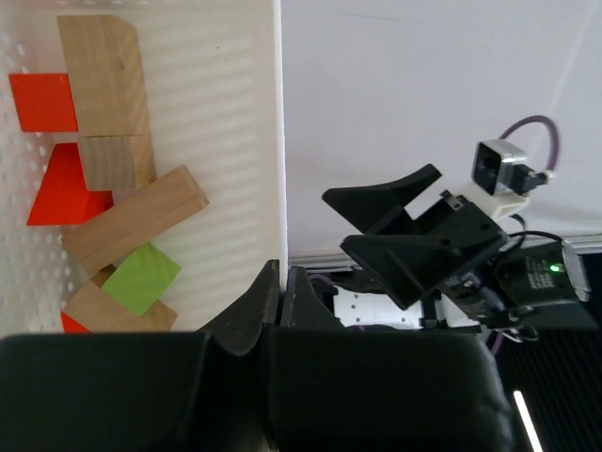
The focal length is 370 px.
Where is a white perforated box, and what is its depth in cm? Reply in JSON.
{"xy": [212, 65], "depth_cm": 18.1}
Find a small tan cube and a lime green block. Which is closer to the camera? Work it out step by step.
Small tan cube: pixel (116, 162), depth: about 18.4 cm
Lime green block: pixel (145, 275), depth: about 20.4 cm
Depths: 18.4 < 20.4
Closer: small tan cube
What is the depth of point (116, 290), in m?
0.204
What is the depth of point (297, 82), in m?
0.583
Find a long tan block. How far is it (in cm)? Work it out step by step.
Position in the image: (174, 197)
Edges: (74, 257), (197, 183)
Span in pixels = sqrt((197 - 74)^2 + (257 - 183)^2) = 144 px
Physical span: about 8.0 cm
Depth = focal length * physical span / span in pixels = 370 * 8.0 / 144 = 20.6 cm
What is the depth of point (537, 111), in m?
0.622
